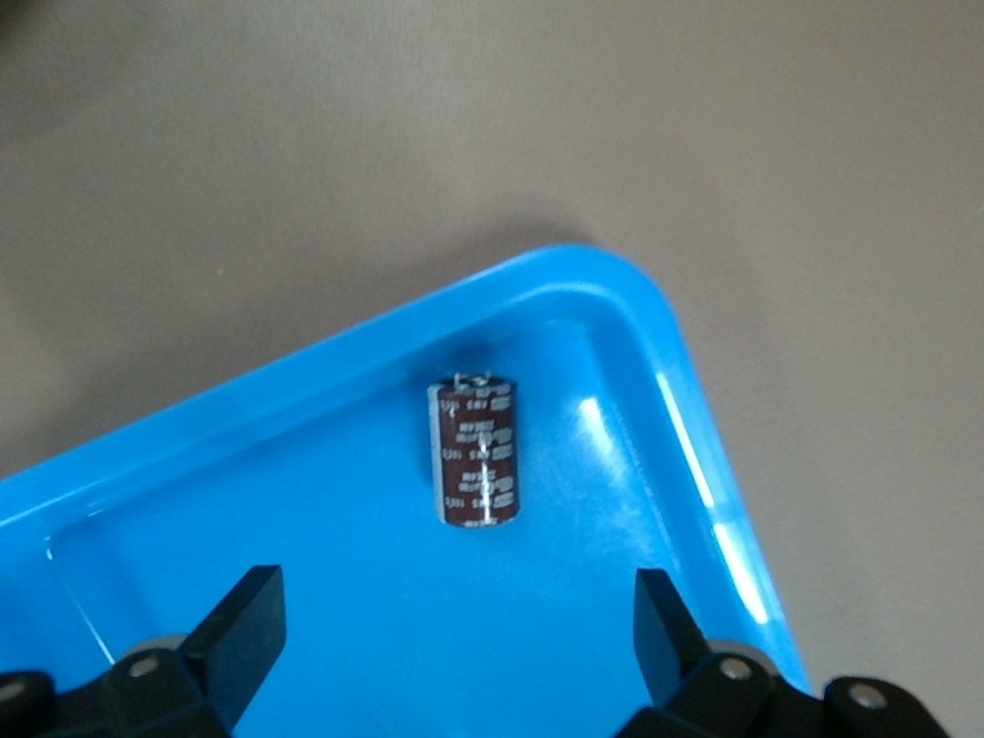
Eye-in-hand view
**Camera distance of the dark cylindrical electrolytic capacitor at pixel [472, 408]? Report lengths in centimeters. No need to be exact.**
About 19 centimeters from the camera.

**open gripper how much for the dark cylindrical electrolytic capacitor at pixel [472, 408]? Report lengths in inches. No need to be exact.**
My estimate is 1 inch.

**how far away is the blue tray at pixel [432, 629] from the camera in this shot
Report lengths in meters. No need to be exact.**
Depth: 0.23 meters.

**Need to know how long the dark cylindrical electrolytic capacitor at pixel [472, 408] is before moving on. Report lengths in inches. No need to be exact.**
2 inches, roughly.

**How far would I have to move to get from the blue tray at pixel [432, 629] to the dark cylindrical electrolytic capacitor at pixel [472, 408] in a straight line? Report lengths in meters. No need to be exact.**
0.10 meters or so.

